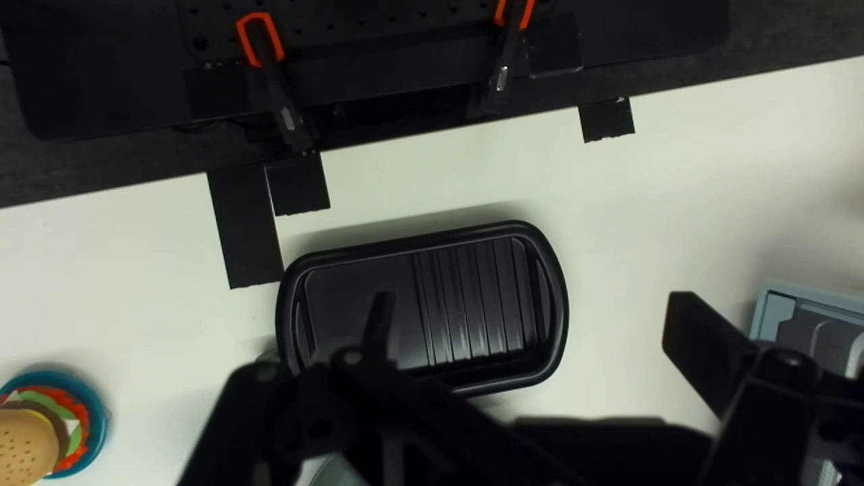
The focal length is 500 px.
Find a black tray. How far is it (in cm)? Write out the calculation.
Location: (475, 277)
Opposite edges: (278, 342), (566, 296)
Size in pixels = √((566 − 278)² + (342 − 296)²) = 292 px
Actual size ≈ 26.0 cm
Distance = focal length × actual size ÷ size in pixels = 500 × 26.0 ÷ 292 = 44.5 cm
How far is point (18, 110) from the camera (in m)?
1.14
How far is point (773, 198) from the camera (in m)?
0.49
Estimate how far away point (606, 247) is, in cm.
48.3
